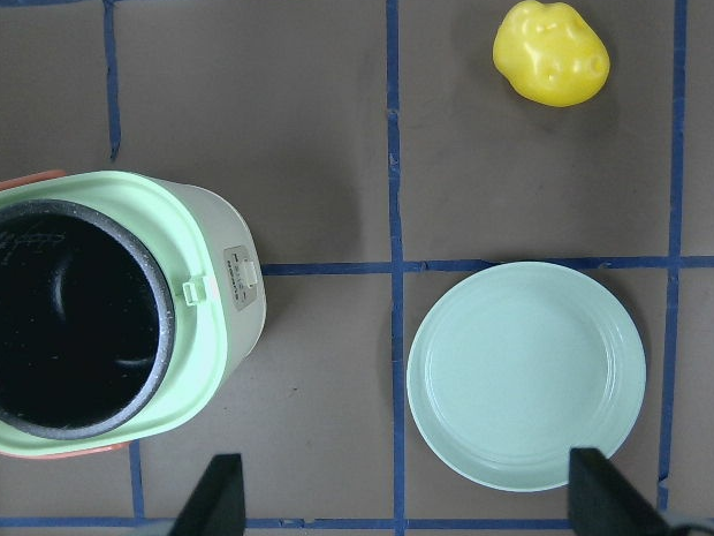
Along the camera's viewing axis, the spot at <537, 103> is 0.447 meters out.
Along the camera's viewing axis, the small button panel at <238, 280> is 0.372 meters out.
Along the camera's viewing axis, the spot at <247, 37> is 0.457 meters out.
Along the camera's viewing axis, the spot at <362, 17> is 0.449 meters out.
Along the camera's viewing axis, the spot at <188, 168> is 0.472 meters out.
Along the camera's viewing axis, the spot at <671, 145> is 0.444 meters out.
